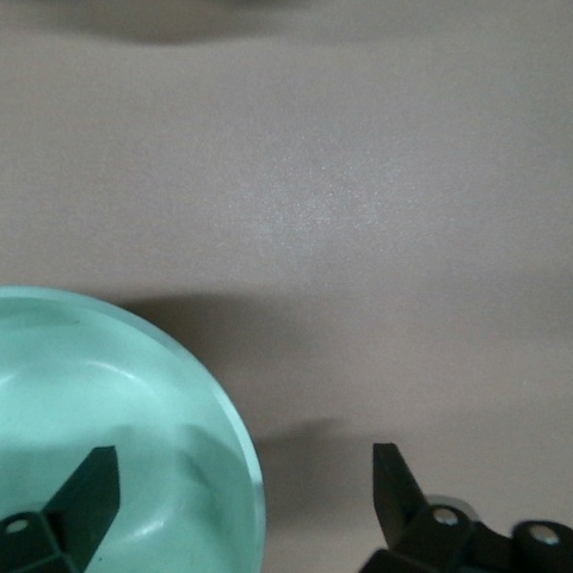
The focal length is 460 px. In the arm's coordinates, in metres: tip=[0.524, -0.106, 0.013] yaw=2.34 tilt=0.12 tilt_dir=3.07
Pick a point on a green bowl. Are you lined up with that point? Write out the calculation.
Green bowl: pixel (17, 379)
Spot straight below the gripper: (245, 456)
Offset right in the picture ≈ -0.080 m
Offset up in the picture ≈ 0.028 m
Picture right, in the arm's axes = (cos(yaw), sin(yaw)) = (cos(2.34), sin(2.34)) = (-0.696, 0.718)
Picture up, in the arm's axes = (-sin(yaw), cos(yaw)) = (-0.718, -0.696)
Move = offset right × picture right + offset up × picture up = -0.080 × (-0.696, 0.718) + 0.028 × (-0.718, -0.696) = (0.036, -0.077) m
Target = tip + move = (0.524, -0.106) + (0.036, -0.077) = (0.560, -0.183) m
Length of the move = √(0.036² + (-0.077)²) = 0.085 m
Lined up (within 0.02 m)? 0.085 ≥ 0.02, so no
